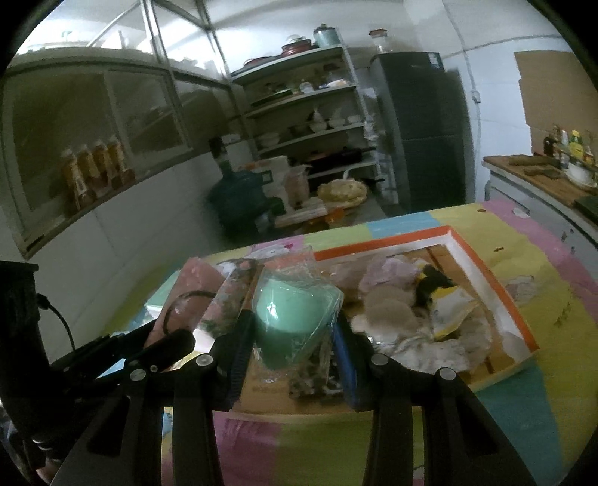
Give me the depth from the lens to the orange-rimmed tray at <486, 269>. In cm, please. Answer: 19.4 centimetres or so.
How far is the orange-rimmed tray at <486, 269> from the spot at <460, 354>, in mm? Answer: It's about 121 millimetres.
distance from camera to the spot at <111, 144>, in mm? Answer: Roughly 494 millimetres from the viewpoint.
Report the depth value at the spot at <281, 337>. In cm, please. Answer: The depth is 10.8 centimetres.
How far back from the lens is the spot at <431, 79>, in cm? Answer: Around 112.5 centimetres.
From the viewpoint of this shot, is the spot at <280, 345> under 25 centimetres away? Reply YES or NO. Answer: YES
